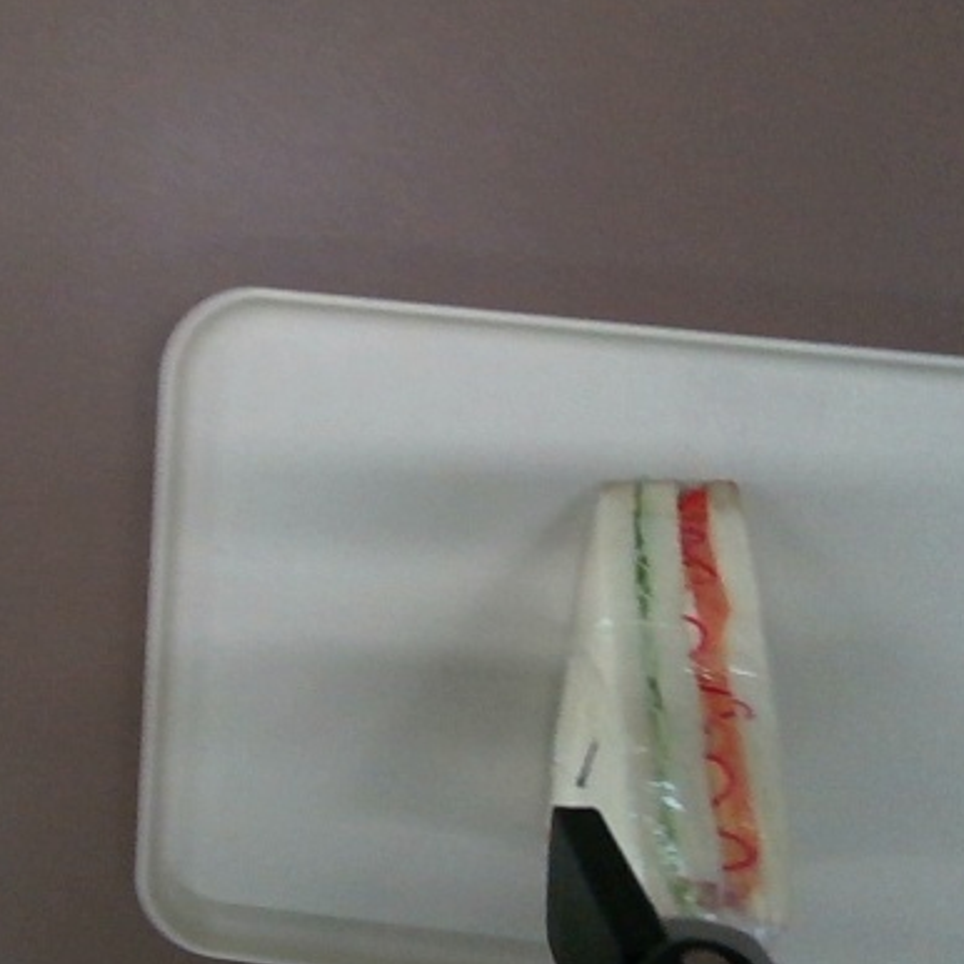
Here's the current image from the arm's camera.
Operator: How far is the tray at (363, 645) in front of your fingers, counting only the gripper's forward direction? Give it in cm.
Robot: 19.9
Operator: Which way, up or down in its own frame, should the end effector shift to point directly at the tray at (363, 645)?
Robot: down
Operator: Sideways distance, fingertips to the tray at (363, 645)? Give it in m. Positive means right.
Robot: +0.021
